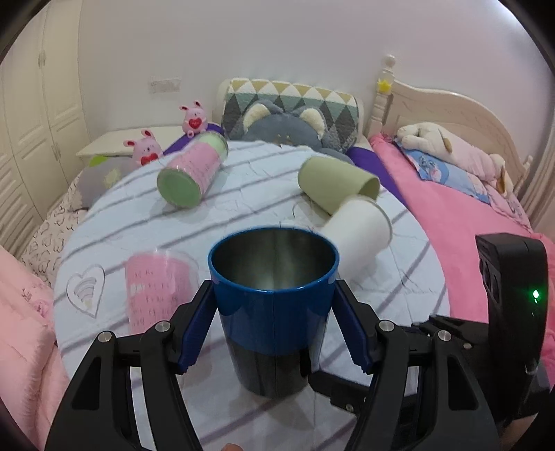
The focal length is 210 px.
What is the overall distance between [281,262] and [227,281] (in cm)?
5.6

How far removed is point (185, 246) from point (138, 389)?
0.17m

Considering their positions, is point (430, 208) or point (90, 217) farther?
point (430, 208)

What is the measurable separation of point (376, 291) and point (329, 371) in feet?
0.34

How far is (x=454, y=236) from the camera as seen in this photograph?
1.700 ft

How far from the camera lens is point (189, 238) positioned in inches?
9.50

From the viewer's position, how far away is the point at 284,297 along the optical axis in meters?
0.08

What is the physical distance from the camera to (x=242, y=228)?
0.26m

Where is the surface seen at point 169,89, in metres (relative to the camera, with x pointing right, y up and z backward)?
(-0.666, 0.894, -1.046)

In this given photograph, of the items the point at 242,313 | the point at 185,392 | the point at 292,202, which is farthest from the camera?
the point at 292,202

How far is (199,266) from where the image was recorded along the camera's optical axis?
8.46 inches

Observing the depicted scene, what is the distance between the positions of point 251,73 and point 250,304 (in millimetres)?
1256

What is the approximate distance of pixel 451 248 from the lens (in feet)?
1.58

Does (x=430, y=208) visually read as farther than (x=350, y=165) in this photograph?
Yes

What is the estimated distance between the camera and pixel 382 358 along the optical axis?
59mm

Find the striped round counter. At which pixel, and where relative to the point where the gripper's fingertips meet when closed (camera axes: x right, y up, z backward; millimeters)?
(243, 194), offset (-43, 84, -182)

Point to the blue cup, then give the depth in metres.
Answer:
(274, 305), 0.085 metres

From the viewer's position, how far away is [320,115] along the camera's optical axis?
854 mm

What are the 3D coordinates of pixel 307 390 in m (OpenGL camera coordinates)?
(0.028, -0.132, -0.136)
